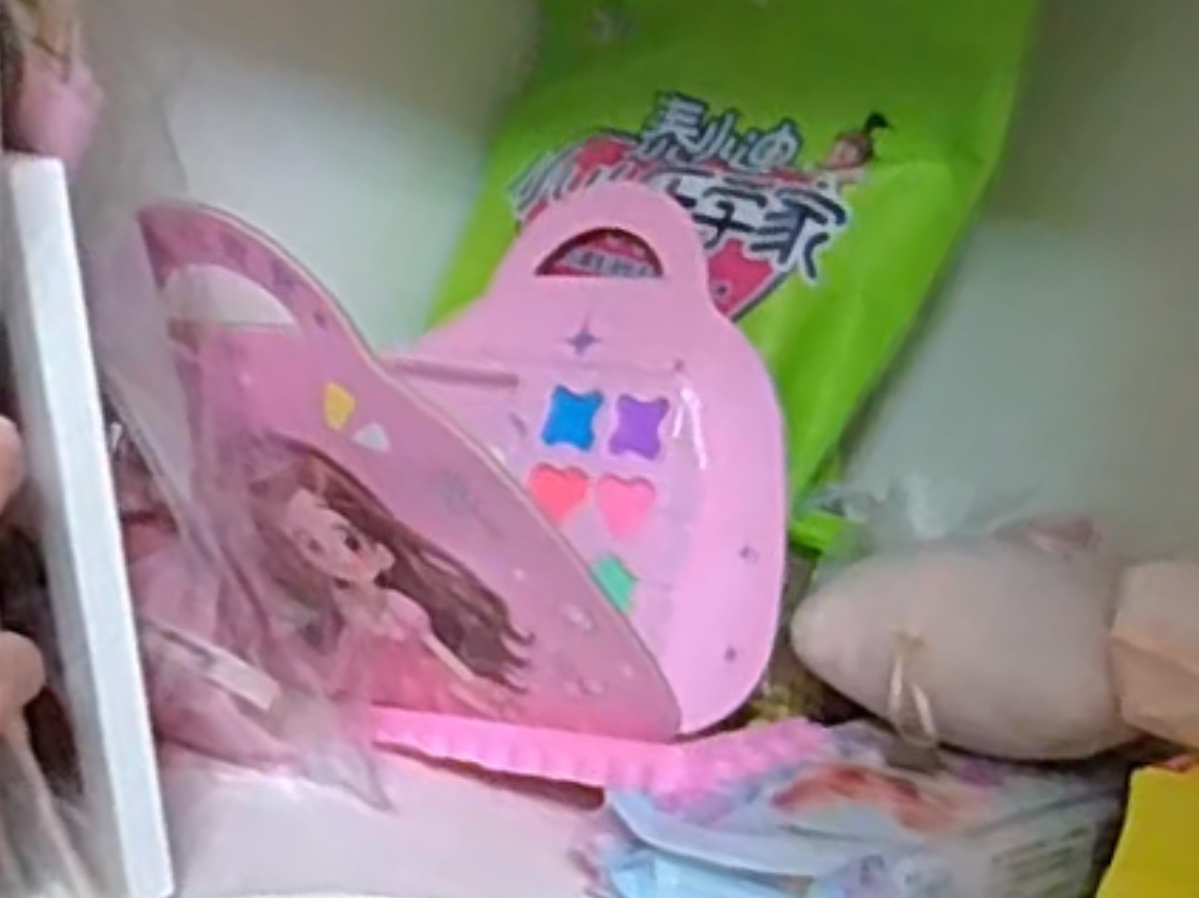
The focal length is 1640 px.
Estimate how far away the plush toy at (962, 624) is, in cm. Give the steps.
Opposite edges: (788, 639), (1109, 639)
Actual span ≈ 10.6 cm
Span in pixels = 1109 − 788 = 321 px
Distance from the camera = focal length × actual span / span in pixels = 1640 × 10.6 / 321 = 54.2 cm
